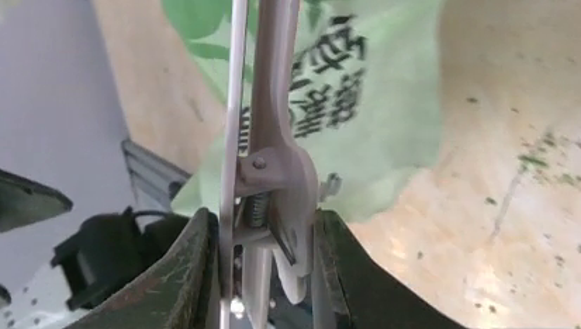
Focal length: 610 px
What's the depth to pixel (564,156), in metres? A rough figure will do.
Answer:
It's 0.24 metres away.
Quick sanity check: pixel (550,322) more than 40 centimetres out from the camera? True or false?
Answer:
False
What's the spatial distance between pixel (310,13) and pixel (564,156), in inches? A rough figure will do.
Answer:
approx 5 inches
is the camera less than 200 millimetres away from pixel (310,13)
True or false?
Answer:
False
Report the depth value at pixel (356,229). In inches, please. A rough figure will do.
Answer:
Estimated at 16 inches.
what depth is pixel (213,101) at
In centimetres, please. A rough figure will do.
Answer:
Roughly 54 centimetres from the viewpoint.
